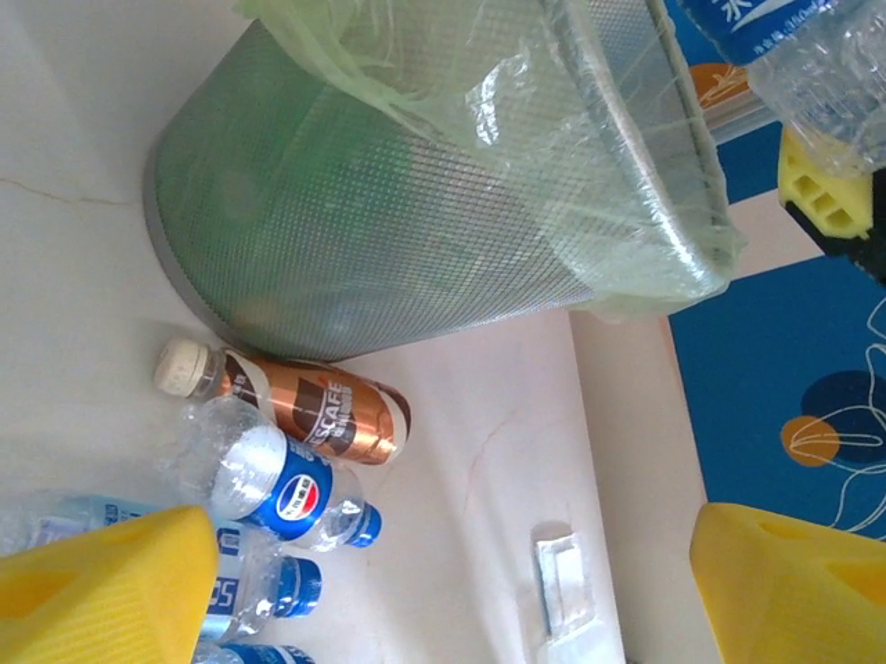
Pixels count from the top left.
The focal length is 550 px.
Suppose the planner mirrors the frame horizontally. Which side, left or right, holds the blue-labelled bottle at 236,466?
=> right
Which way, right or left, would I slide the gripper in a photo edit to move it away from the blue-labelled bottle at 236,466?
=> right
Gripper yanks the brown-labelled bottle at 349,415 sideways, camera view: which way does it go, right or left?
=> right
